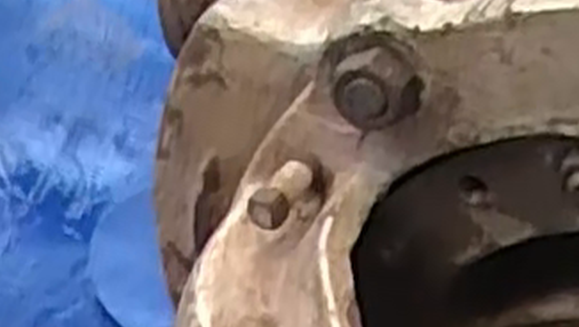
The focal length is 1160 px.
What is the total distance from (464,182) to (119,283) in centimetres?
38.9

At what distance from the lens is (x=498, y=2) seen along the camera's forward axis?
14.56 inches

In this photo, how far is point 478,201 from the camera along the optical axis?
16.08 inches

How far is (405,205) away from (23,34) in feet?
1.907

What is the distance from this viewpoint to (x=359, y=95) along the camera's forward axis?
1.254 ft

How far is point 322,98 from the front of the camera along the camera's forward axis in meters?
0.403

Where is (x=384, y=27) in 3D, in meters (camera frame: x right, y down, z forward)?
(0.030, -0.044, 0.382)

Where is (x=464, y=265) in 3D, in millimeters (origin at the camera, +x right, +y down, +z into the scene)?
(62, 36, 434)

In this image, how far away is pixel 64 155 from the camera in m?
0.837

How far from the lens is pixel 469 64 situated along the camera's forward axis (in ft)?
1.230

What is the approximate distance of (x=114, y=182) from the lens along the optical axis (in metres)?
0.821

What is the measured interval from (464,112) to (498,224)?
0.046 m

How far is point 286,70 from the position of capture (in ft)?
1.431

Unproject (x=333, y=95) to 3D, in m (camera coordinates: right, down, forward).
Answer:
(0.014, -0.023, 0.397)

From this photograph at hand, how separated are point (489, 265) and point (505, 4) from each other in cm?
11.0

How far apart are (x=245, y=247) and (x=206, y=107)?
0.246 feet

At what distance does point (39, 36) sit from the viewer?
3.018 feet
